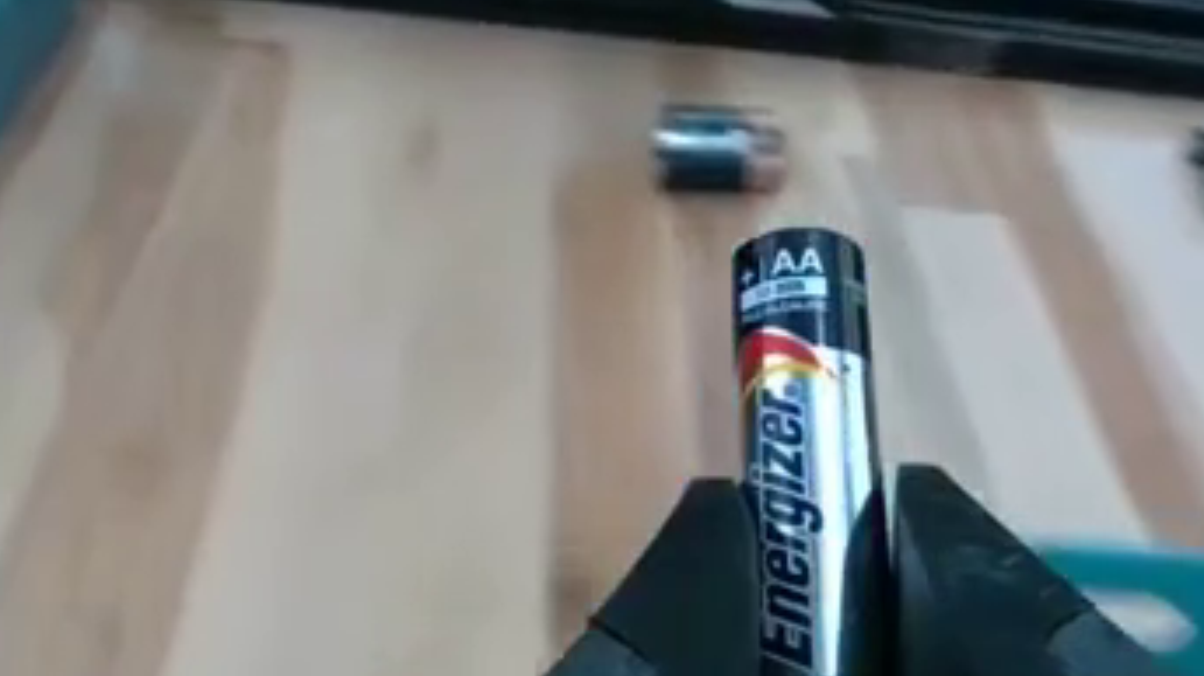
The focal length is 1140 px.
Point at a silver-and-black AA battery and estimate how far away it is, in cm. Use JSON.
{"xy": [799, 267], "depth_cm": 11.9}
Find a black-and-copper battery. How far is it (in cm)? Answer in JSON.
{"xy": [722, 148], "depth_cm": 42.1}
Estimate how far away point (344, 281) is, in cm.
36.0
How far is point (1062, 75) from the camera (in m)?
0.53
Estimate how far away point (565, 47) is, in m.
0.48
